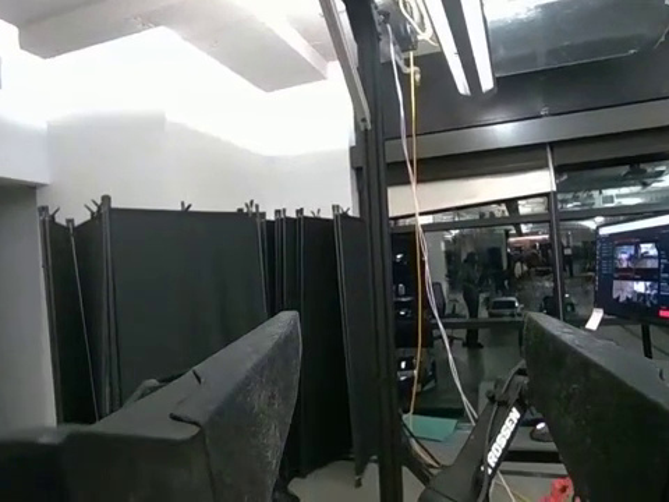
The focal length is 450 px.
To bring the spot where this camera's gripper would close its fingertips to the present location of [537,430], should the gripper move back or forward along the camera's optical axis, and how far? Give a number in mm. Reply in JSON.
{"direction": "forward", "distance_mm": 1052}

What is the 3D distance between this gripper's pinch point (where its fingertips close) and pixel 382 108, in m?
0.779

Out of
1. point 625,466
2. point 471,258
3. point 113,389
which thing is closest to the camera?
point 625,466

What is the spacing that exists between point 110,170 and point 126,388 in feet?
4.971

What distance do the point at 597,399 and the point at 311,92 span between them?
148.95 inches

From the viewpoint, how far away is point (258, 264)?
2.774 metres

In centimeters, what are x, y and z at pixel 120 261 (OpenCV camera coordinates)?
(-101.1, 4.9, 223.7)

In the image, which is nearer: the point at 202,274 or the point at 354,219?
the point at 202,274

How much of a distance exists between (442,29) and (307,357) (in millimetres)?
2069

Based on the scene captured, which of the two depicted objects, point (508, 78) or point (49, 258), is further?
point (508, 78)

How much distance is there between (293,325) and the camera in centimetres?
9.9

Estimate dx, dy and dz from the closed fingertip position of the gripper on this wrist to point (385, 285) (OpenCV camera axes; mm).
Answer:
(73, 43, 705)

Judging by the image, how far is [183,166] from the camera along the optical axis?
2.974 metres

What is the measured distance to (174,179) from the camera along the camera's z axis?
2919 millimetres

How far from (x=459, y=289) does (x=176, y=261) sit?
7.133 feet

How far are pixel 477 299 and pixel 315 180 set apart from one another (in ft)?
5.241

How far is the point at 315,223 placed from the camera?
121.69 inches

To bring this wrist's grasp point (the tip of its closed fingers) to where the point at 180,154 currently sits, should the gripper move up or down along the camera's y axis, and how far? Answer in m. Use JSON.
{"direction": "up", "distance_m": 0.639}

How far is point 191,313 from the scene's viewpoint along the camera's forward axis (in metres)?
2.430

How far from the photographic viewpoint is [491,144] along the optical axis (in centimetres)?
333.2

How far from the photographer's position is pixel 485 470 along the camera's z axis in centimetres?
52.7

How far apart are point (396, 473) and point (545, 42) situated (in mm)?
2992

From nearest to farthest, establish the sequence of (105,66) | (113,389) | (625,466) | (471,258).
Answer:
(625,466) < (113,389) < (105,66) < (471,258)

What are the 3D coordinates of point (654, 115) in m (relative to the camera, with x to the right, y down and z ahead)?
(2.249, -0.959, 2.947)

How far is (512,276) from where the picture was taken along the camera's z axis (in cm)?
342.5

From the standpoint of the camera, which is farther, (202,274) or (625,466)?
(202,274)

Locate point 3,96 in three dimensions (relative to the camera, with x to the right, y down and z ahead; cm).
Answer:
(-213.8, -100.0, 310.5)
